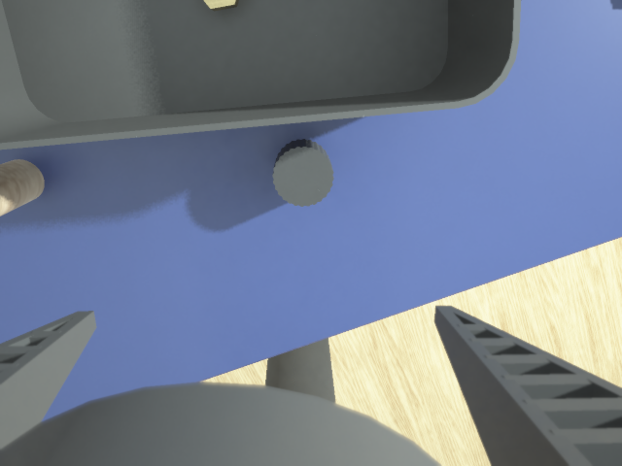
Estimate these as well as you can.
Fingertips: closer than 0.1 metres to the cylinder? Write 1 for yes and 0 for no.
0
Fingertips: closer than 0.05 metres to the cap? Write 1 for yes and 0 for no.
0
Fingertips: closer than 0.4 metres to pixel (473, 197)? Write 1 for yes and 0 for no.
1
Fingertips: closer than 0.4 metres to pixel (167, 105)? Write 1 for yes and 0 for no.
1
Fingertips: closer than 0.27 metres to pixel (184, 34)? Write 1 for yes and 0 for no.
1
